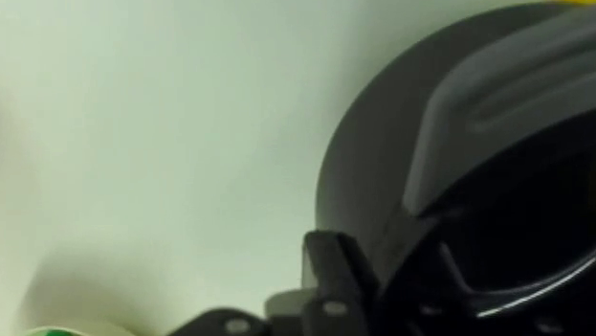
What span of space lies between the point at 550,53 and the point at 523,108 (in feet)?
0.04

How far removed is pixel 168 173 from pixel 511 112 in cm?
16.6

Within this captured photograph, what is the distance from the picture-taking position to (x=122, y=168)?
280 millimetres

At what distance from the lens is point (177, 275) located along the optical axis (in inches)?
11.35

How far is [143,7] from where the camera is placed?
0.842ft

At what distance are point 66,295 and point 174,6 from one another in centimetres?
14.2

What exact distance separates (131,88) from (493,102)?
16.5cm

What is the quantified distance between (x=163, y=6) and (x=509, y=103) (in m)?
0.15

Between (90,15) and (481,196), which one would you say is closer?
(481,196)

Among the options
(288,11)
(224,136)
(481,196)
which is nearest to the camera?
(481,196)

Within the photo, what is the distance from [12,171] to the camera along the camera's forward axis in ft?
0.97

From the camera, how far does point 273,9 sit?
0.24 meters

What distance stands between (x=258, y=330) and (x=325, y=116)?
0.465 feet

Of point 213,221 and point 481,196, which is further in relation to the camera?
point 213,221

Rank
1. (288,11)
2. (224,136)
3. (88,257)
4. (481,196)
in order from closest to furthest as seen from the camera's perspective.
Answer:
(481,196) < (288,11) < (224,136) < (88,257)

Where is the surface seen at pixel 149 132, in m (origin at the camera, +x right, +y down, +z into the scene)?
(-0.059, -0.014, 0.272)

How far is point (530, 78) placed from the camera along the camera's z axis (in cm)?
13.9

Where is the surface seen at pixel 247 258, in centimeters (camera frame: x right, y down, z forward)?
(-2.0, 3.6, 27.7)

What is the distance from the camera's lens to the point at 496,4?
8.94 inches

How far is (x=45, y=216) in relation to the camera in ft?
0.98

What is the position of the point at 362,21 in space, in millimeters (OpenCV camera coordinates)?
(20, -48, 239)

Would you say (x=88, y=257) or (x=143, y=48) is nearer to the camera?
(x=143, y=48)

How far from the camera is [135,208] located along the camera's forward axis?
0.931 feet
